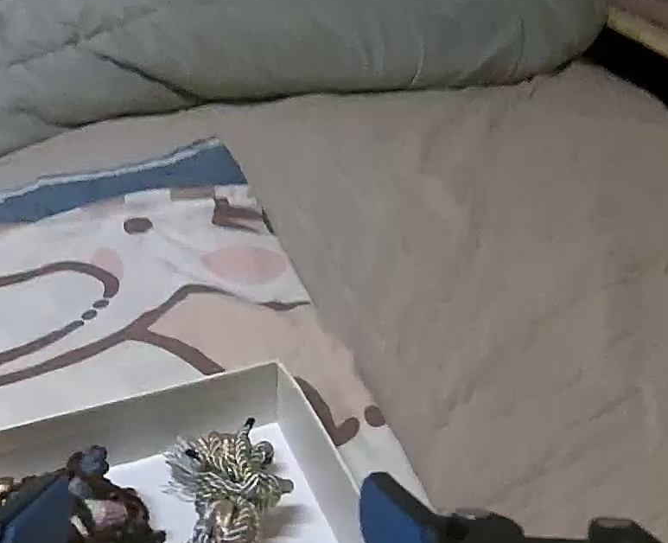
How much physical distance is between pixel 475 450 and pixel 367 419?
90 mm

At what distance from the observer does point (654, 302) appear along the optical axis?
51.7 cm

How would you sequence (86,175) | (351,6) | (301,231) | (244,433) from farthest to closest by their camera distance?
1. (351,6)
2. (86,175)
3. (301,231)
4. (244,433)

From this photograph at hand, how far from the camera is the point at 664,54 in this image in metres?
0.85

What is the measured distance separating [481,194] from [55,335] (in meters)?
0.42

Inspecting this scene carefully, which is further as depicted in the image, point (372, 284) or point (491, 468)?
point (372, 284)

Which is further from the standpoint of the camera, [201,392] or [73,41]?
[73,41]

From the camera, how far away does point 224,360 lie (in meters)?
0.40

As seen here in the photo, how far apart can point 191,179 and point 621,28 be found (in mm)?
747

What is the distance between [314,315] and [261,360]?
5.0cm

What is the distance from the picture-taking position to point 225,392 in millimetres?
350

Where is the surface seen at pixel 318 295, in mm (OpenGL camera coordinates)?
(-12, -18, -493)

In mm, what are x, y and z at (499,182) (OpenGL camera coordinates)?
(173, 94, -652)

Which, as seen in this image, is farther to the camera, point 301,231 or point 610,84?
point 610,84

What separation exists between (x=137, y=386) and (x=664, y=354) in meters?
0.40

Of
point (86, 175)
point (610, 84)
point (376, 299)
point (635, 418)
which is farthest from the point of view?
point (610, 84)

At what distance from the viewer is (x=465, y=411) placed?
0.42 m

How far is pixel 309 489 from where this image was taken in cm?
34.1

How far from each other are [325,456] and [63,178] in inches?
16.70

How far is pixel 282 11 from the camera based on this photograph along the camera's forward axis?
76.7 centimetres

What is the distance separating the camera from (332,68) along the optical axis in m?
0.78

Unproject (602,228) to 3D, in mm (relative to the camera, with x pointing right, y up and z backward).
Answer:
(268, 45, -599)

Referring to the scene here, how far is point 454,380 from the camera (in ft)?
1.45
